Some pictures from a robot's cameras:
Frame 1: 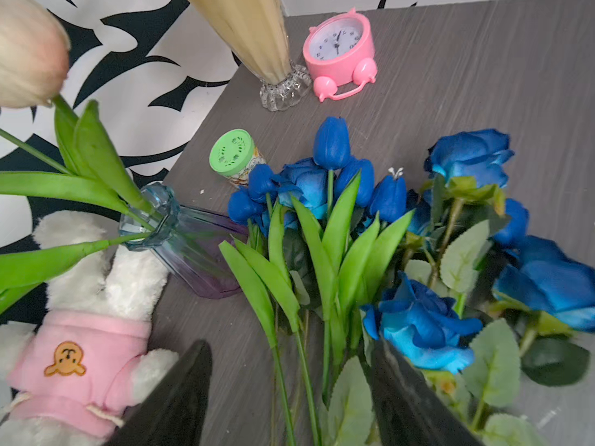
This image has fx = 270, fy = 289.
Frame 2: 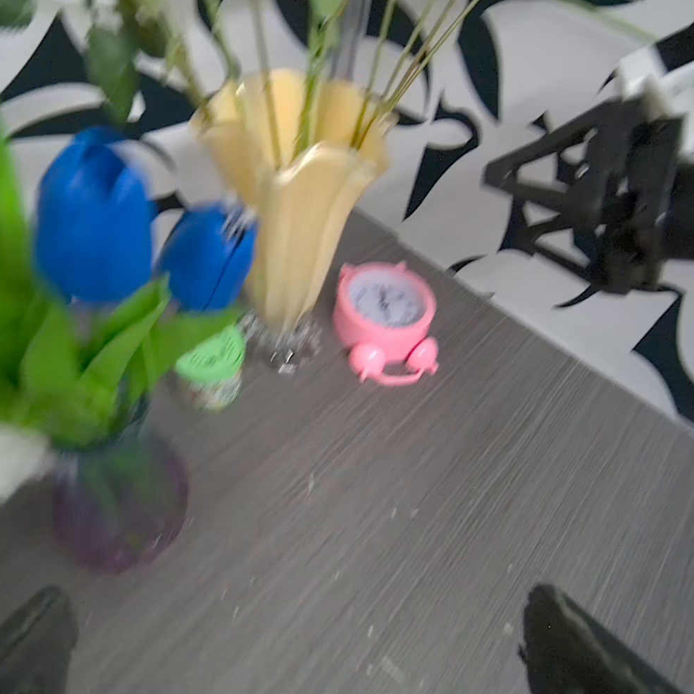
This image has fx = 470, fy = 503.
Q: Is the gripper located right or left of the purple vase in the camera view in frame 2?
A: Right.
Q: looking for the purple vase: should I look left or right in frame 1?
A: Left.
